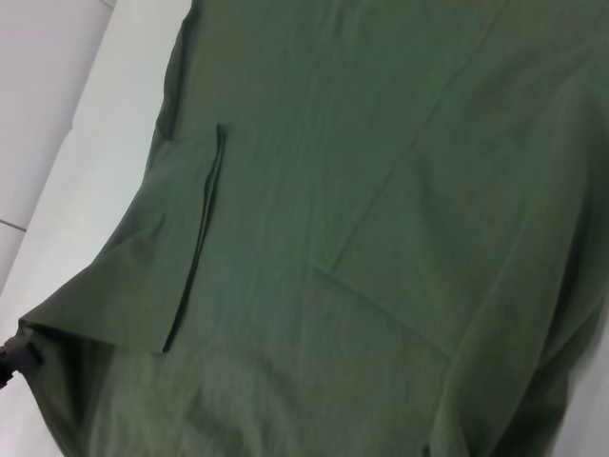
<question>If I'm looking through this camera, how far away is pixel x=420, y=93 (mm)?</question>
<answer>307 millimetres</answer>
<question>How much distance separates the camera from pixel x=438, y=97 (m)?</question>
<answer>0.295 metres</answer>
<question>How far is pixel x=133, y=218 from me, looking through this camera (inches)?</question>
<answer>20.1 inches</answer>
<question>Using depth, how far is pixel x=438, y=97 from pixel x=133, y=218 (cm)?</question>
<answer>31.3 centimetres</answer>
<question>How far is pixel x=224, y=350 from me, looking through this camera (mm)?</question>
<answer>358 millimetres</answer>
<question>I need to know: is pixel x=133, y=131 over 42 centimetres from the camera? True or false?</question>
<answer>true</answer>
